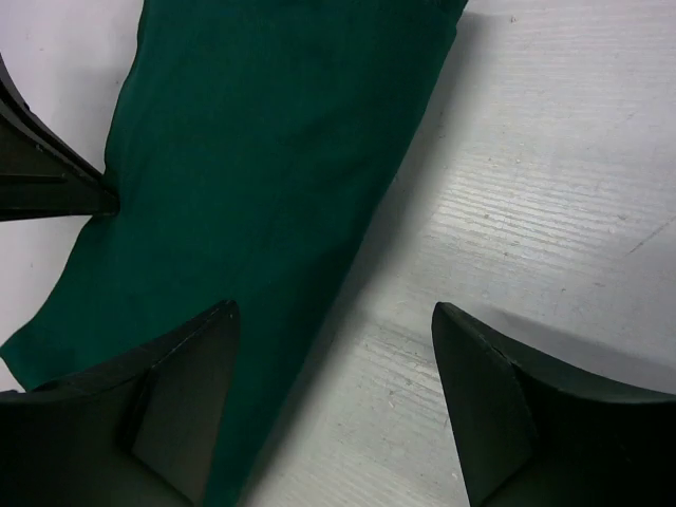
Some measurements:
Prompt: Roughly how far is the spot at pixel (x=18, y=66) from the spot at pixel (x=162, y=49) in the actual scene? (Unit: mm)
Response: 332 mm

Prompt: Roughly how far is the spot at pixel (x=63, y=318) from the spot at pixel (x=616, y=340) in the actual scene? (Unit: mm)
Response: 334 mm

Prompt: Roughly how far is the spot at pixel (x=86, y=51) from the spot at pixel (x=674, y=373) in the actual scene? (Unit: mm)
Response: 458 mm

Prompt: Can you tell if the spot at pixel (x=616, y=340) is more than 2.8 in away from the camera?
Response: Yes

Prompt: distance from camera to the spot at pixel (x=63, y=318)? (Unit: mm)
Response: 298 mm

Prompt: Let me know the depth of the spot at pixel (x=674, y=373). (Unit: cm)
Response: 13.9 cm

